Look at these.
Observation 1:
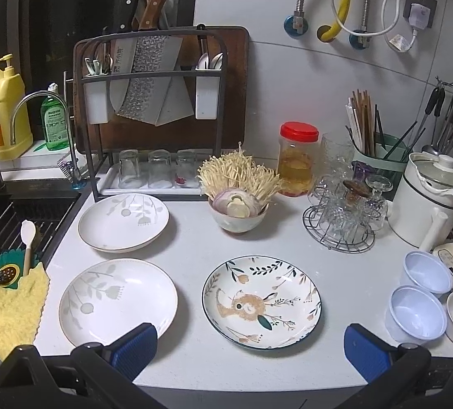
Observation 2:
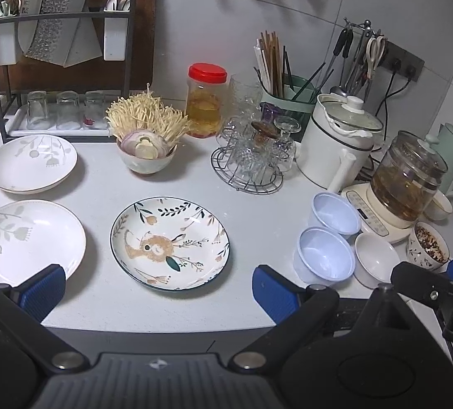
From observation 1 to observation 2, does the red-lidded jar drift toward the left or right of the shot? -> Left.
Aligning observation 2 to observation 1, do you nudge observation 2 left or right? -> Right.
